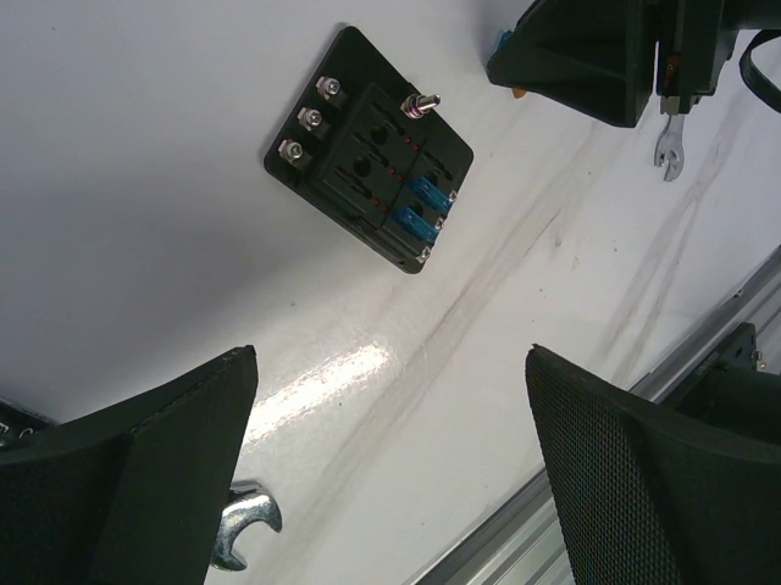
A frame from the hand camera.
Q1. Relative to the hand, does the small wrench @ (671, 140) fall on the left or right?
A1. Right.

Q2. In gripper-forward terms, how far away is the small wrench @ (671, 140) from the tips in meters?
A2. 0.232 m.

